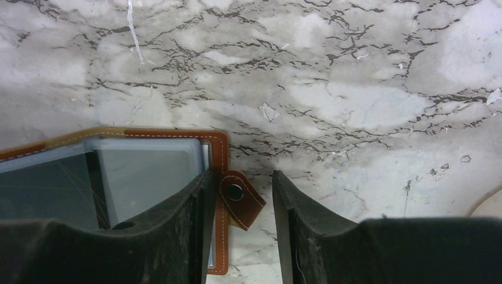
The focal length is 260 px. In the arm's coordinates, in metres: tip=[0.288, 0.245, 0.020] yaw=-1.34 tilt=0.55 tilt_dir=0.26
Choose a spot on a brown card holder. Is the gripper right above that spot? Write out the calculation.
Brown card holder: at (243, 209)
Going straight down, the gripper lands at: (244, 172)
Offset right in the picture ≈ -0.001 m
Offset up in the picture ≈ -0.025 m
Picture right, in the arm's axes = (cos(yaw), sin(yaw)) = (cos(-1.34), sin(-1.34)) = (0.229, -0.973)
Picture up, in the arm's axes = (-sin(yaw), cos(yaw)) = (0.973, 0.229)
Move = offset right · picture right + offset up · picture up = -0.001 · (0.229, -0.973) + (-0.025) · (0.973, 0.229) = (-0.025, -0.005) m
New position = tip + move = (0.288, 0.245) + (-0.025, -0.005) = (0.263, 0.240) m
Length of the move = √((-0.025)² + (-0.005)²) = 0.025 m
Lined up (within 0.02 m)? 0.025 ≥ 0.02, so no
